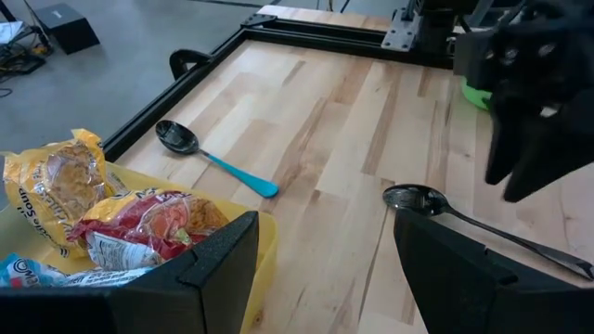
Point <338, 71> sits 532mm from the camera.
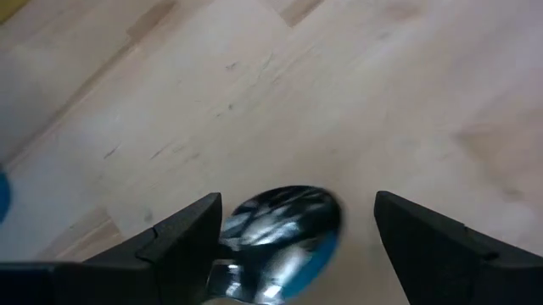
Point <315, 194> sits 106mm from the camera.
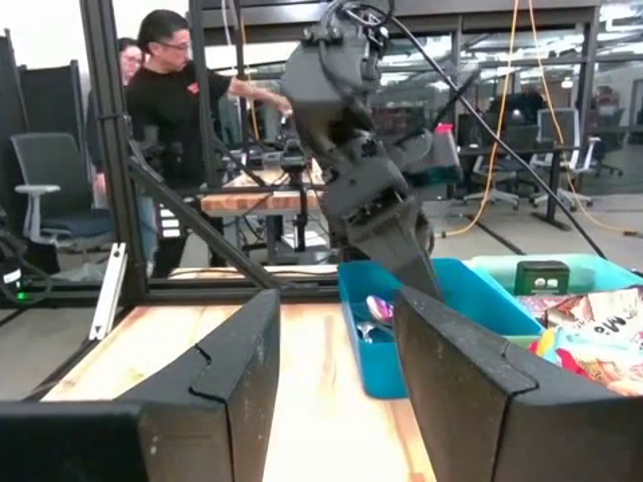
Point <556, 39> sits 4188mm from the camera.
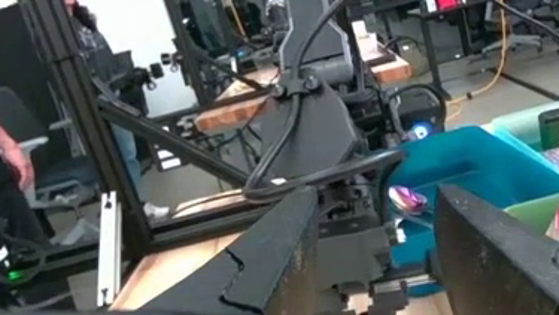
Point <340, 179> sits 316mm from the camera.
